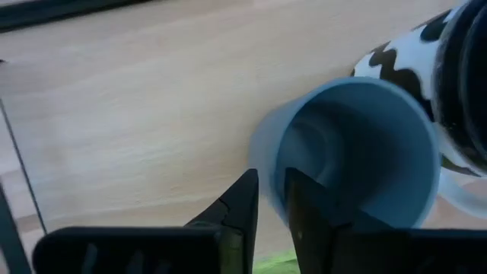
What vertical jog, in the end effector's frame, puts the fingertips in line with the patterned mug at (x=427, y=61) (mm)?
up 50
Going 93 millimetres along the direction the fingers point: short of the patterned mug at (x=427, y=61) still? (Y/N)
N
Must the jaws be moved left so they line up with the patterned mug at (x=427, y=61)? (Y/N)
N
